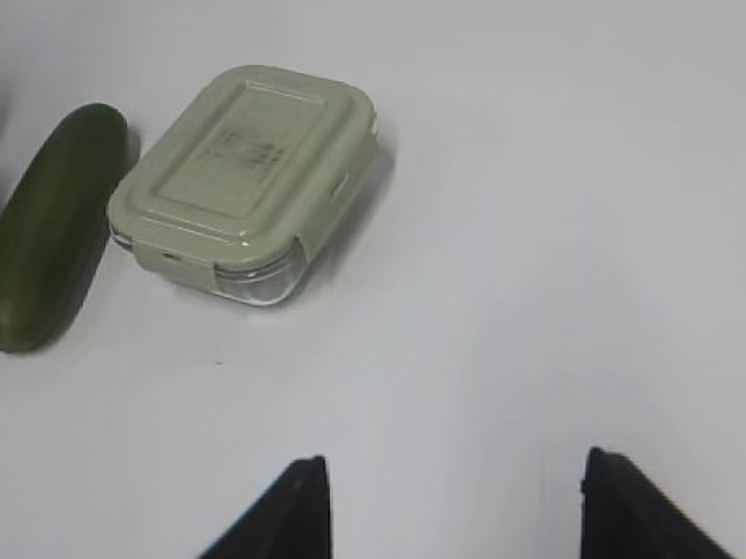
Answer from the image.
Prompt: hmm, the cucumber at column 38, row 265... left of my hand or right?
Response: left

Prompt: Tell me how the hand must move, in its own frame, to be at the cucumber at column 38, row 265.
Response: 0.207 m to the left / 0.059 m down / 0.297 m forward

